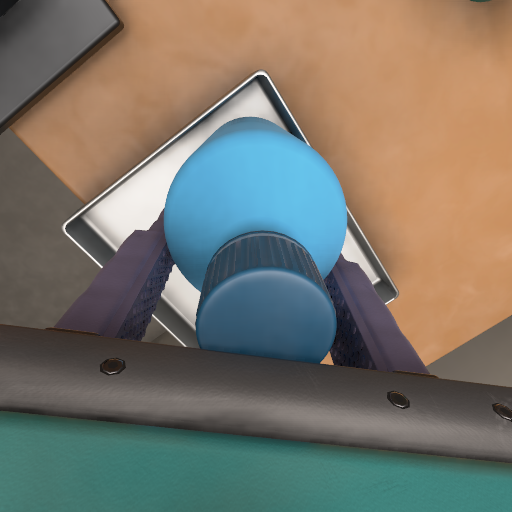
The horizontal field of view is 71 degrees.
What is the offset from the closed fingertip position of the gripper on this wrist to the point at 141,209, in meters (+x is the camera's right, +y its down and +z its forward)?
(-0.086, -0.025, 0.078)

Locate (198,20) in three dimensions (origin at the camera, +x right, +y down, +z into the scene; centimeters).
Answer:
(-3.9, -16.1, 24.3)

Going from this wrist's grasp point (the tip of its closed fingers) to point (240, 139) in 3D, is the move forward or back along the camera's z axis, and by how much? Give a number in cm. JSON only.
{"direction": "back", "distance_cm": 8.1}

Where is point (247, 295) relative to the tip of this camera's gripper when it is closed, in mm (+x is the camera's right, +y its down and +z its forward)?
(4, 21, -133)

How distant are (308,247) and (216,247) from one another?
2.9cm

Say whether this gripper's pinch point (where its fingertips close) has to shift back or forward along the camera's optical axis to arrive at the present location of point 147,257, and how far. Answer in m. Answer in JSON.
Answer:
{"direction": "back", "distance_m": 0.073}

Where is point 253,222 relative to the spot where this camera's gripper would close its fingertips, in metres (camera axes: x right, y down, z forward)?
(0.005, 0.002, -0.102)

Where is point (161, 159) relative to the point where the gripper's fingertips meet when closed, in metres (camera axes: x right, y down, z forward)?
(-0.067, -0.062, 0.065)

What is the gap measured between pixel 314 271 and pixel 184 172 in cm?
7.1

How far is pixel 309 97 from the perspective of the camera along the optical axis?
0.893ft

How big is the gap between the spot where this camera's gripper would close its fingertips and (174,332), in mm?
138

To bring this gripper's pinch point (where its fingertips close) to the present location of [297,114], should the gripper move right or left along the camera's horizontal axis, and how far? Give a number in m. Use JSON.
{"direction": "right", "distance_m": 0.038}

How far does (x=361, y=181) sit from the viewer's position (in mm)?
305

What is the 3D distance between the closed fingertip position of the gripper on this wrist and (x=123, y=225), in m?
0.131

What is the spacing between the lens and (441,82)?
0.280 meters

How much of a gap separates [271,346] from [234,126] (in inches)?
4.70

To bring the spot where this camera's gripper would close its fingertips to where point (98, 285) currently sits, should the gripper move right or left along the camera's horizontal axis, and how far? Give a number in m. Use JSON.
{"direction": "left", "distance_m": 0.044}

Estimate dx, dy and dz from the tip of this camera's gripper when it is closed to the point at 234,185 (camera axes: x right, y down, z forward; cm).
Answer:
(-0.1, -1.1, -9.2)

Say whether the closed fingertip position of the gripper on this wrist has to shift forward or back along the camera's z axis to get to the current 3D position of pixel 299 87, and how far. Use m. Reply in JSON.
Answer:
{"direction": "forward", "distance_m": 0.060}

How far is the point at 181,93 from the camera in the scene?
259 millimetres
